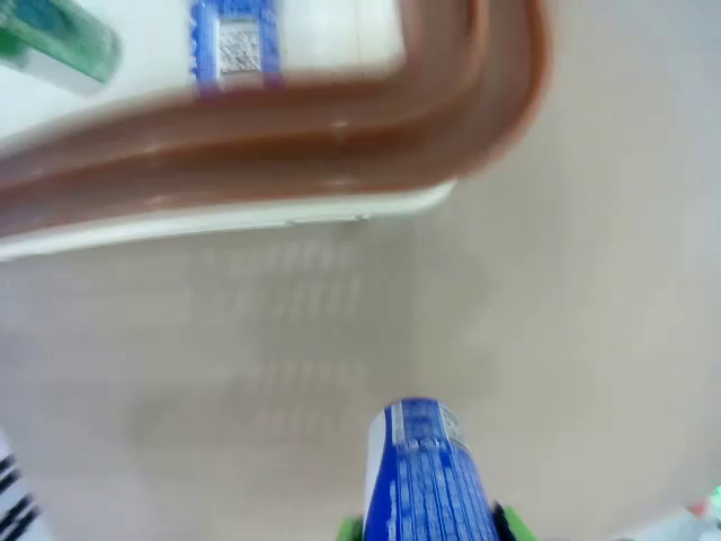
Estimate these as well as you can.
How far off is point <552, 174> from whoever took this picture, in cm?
25.0 cm

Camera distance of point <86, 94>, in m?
0.181 m

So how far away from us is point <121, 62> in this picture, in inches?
7.0 in

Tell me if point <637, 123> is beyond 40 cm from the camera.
no

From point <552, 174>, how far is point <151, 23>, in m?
0.266 m

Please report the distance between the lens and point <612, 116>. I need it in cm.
23.8 cm

